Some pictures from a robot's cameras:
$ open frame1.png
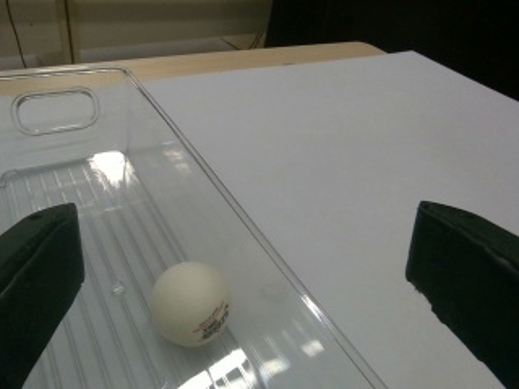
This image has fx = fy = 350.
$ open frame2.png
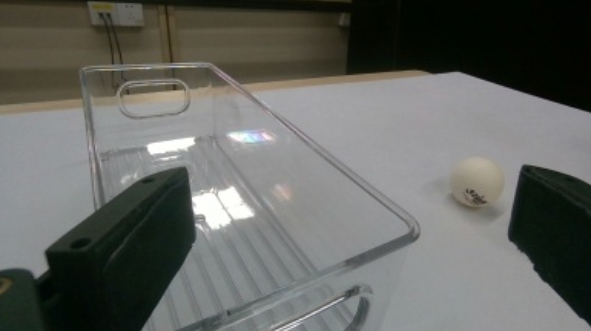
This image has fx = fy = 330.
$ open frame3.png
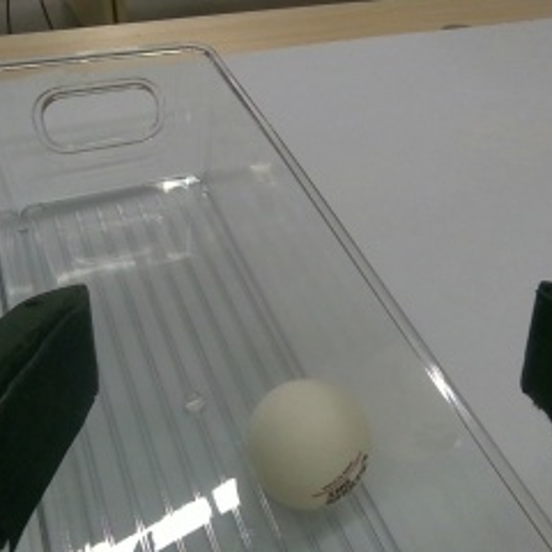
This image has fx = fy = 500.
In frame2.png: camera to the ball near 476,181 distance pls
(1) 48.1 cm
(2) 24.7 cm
(2) 24.7 cm
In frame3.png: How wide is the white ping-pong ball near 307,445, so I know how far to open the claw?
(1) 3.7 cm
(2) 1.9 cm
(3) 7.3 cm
(1) 3.7 cm
